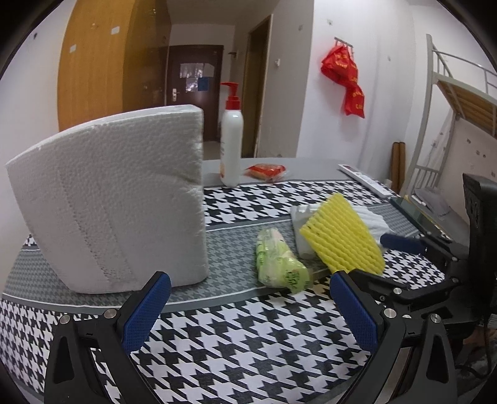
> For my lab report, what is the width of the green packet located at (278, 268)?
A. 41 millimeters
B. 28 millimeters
A. 41 millimeters
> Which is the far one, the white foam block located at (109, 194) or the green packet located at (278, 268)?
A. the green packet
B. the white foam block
A. the green packet
